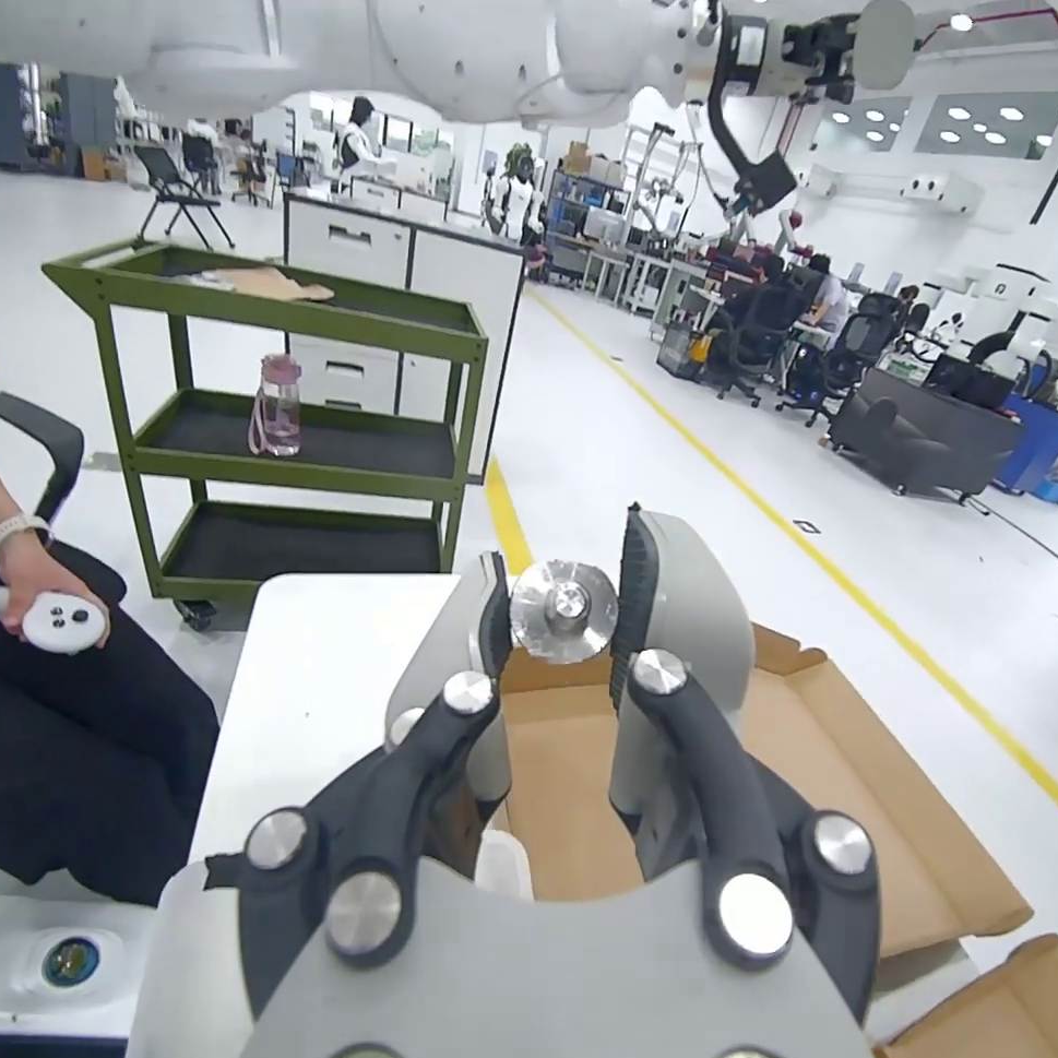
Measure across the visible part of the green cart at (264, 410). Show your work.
Physical span ≈ 70.9 cm
Opposite edges: (116, 445), (483, 360)
Span in the image = √((483 − 116)² + (445 − 360)²) = 377 px
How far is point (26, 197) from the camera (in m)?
3.874
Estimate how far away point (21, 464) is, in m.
0.697
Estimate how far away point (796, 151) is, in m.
5.451
